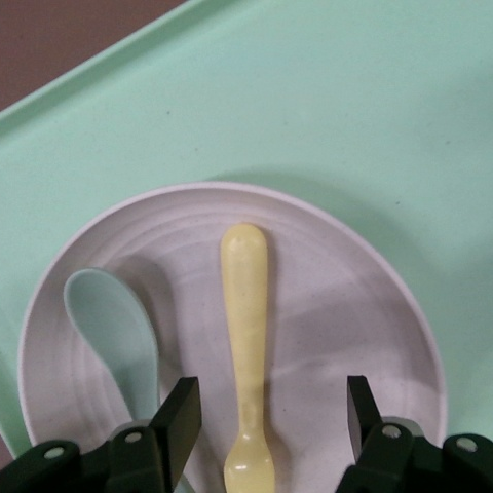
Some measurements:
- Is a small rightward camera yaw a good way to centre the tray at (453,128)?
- Yes.
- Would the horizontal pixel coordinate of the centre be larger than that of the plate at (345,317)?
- No.
